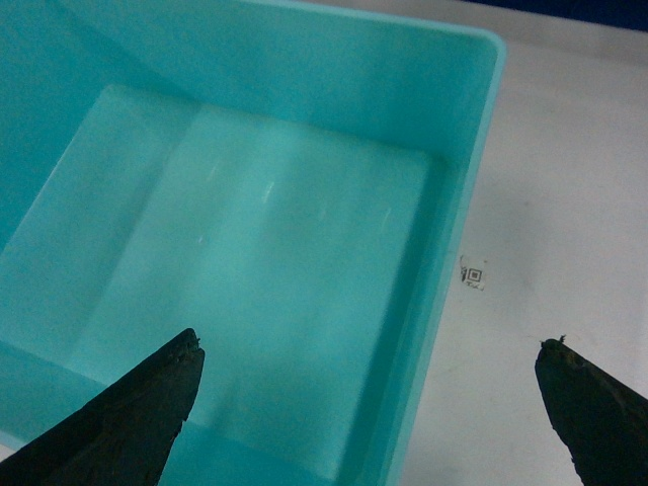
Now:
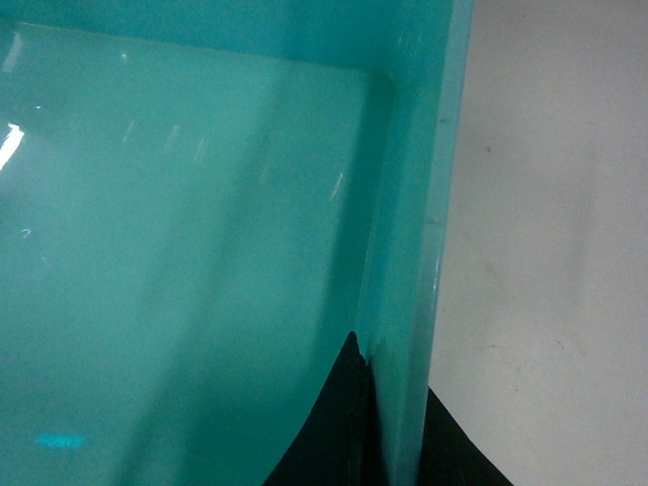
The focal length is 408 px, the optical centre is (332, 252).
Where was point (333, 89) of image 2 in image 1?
[417, 163]
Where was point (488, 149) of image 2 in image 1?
[526, 203]
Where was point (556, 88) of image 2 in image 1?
[576, 161]
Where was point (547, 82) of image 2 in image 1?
[569, 157]
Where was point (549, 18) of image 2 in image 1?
[570, 112]
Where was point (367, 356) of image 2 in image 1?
on the gripper
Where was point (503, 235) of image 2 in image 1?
[537, 262]
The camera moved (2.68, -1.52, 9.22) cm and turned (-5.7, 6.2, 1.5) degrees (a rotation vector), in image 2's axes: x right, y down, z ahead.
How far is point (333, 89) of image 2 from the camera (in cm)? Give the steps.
Same point in image 1: (417, 163)
Lens distortion: small
Corrected for the turn = (417, 163) rotated by (5.7, -6.2, -1.5) degrees = (371, 120)
Shift in x = 371 - 333 = 38 px
Pixels from centre = 371 - 332 = 39 px
Depth = (focal length × move right - pixels from centre × move ahead) / shift = (408 × 2.68 - 39 × 9.22) / 38 = (1093.44 - 359.58) / 38 = 733.86 / 38 = 19.3 cm
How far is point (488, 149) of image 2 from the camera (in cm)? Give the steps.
Same point in image 1: (526, 203)
Lens distortion: small
Corrected for the turn = (526, 203) rotated by (5.7, -6.2, -1.5) degrees = (475, 160)
Shift in x = 475 - 488 = -13 px
Pixels from centre = 475 - 332 = 143 px
Depth = (focal length × move right - pixels from centre × move ahead) / shift = (408 × 2.68 - 143 × 9.22) / (-13) = (1093.44 - 1318.46) / (-13) = -225.02 / (-13) = 17.3 cm
